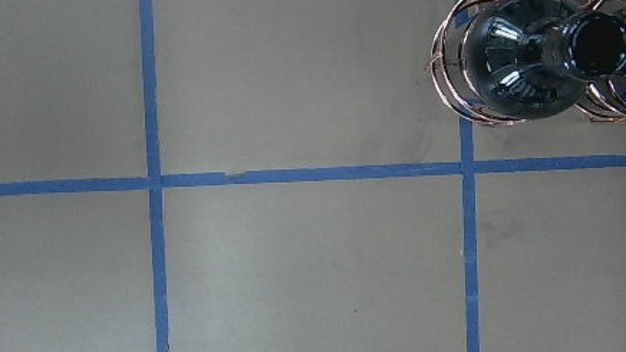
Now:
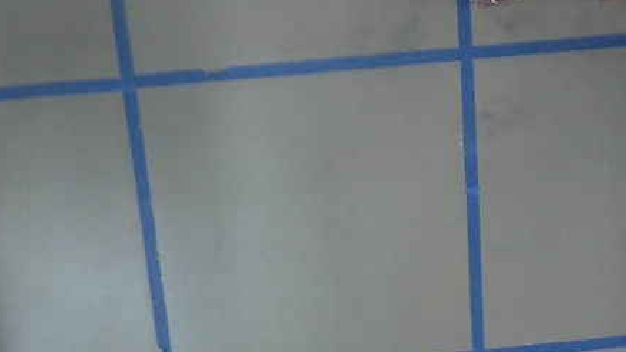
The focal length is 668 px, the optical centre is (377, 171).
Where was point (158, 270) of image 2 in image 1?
out of view
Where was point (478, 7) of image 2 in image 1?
[479, 126]
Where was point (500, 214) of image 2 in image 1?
[498, 322]
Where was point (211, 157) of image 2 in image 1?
[226, 255]
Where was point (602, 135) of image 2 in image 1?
[596, 249]
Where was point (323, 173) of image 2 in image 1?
[330, 274]
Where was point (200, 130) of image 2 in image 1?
[217, 229]
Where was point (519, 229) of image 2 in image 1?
[516, 337]
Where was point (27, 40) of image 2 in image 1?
[67, 142]
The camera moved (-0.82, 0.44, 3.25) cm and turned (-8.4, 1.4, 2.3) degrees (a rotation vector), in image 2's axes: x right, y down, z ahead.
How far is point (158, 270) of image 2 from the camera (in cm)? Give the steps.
In image 1: out of view, so can't triangulate
Estimated depth ≈ 50.9 cm
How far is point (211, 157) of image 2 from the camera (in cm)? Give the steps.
In image 1: (226, 255)
Lens distortion: small
With the camera's turn undone = (226, 255) rotated by (8.4, -1.4, -2.3) degrees = (212, 163)
Disparity in y = 163 − 157 = 6 px, too small to triangulate
Estimated depth ≈ 49.4 cm
